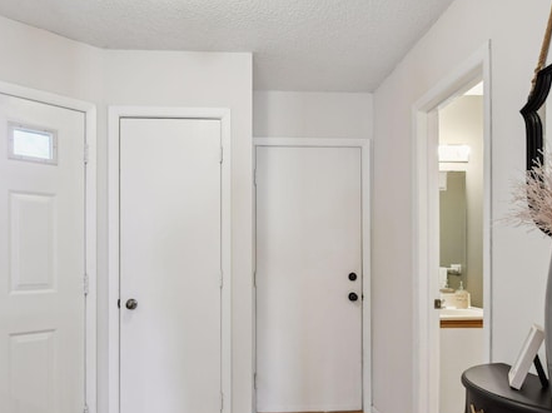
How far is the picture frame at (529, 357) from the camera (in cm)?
118.8
